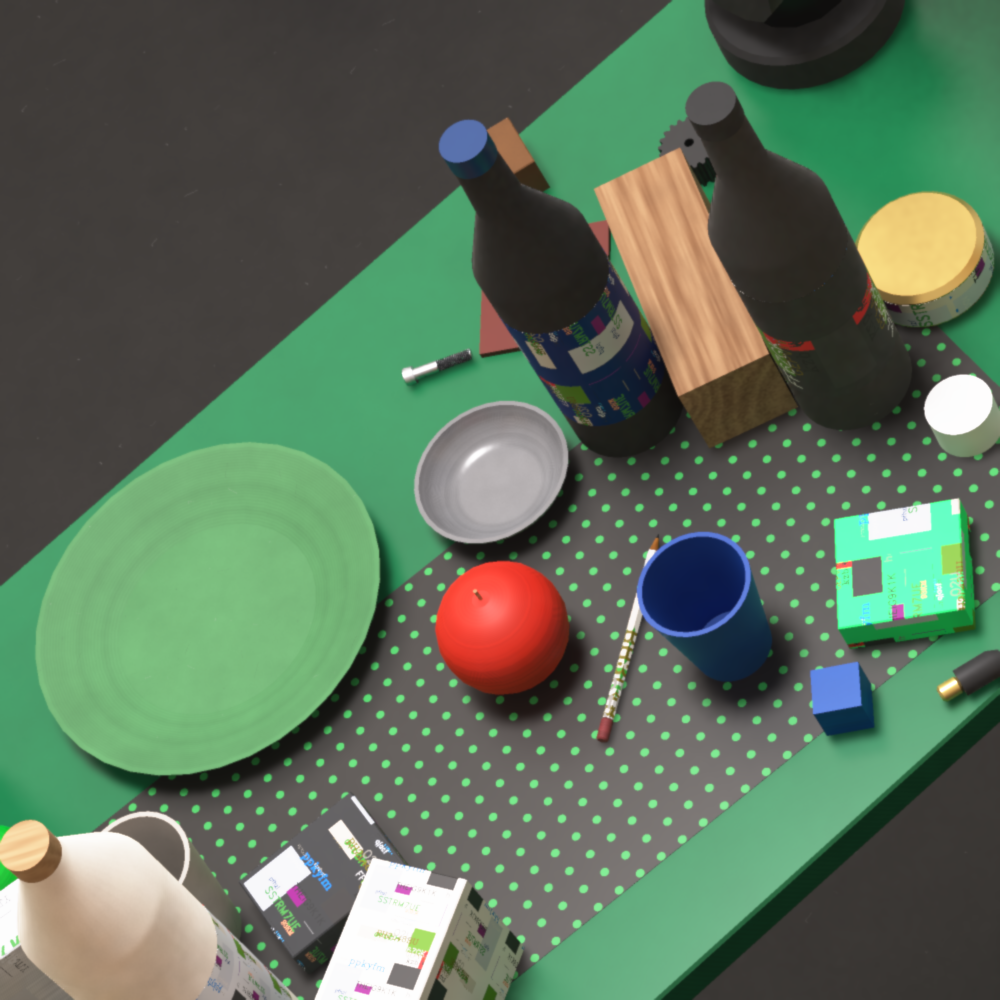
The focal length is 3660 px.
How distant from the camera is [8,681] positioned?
2.428 meters

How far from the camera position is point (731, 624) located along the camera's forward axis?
2165 millimetres

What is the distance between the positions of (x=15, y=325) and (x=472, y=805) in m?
1.677

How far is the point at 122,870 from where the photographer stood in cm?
200.6

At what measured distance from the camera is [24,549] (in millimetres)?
3658

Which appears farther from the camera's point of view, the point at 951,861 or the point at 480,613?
the point at 951,861

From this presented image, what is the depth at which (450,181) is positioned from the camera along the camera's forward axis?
12.148 feet

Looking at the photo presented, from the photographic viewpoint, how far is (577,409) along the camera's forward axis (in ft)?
7.544

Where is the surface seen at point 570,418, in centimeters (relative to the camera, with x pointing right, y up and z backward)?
(4.5, 5.2, -232.1)

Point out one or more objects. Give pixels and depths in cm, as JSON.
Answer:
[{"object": "block", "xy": [842, 699], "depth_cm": 216.3}, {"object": "cup", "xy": [706, 604], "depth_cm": 224.3}]

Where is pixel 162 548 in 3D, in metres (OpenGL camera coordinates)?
(-0.224, -0.032, -2.431)

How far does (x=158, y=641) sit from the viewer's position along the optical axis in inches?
94.29

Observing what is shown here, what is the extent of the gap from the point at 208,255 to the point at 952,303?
1595mm

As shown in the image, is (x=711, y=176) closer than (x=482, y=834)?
No

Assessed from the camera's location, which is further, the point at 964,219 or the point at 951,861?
the point at 951,861

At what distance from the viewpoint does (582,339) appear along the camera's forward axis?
2.233 meters

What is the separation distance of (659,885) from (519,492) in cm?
30.3

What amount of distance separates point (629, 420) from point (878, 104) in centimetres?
28.9
